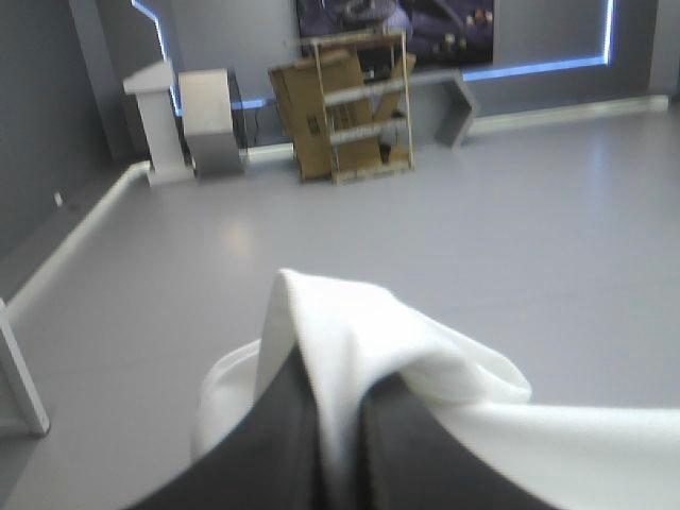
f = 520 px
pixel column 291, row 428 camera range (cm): 7.7
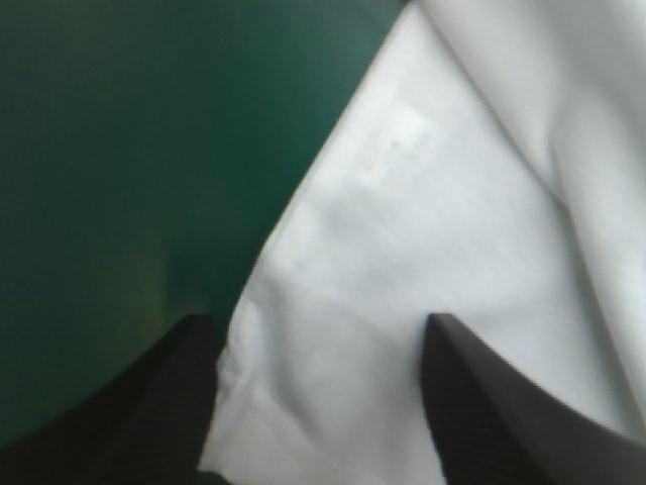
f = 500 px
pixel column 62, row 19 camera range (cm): 11.5
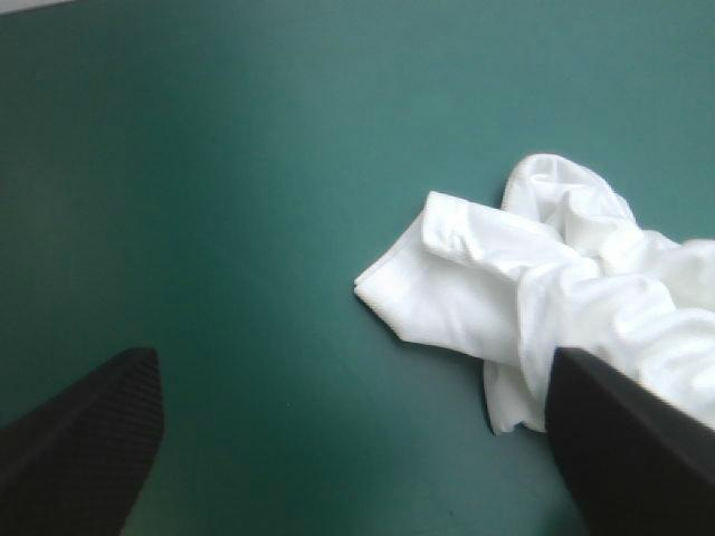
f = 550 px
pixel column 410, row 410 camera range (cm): 29.8
